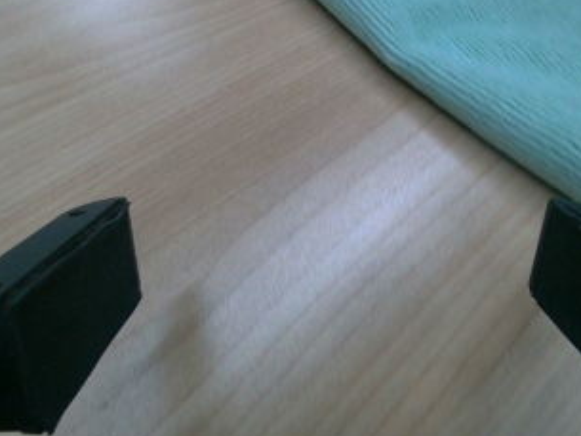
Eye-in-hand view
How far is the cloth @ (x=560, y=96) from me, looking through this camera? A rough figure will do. approx. 13 centimetres
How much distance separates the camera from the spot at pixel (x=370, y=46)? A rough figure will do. approx. 16 centimetres
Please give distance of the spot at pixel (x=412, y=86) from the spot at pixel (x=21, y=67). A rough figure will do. approx. 15 centimetres
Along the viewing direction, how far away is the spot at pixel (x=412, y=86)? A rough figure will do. approx. 15 centimetres
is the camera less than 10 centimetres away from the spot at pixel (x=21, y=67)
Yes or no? no
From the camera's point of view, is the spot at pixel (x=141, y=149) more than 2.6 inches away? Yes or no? yes
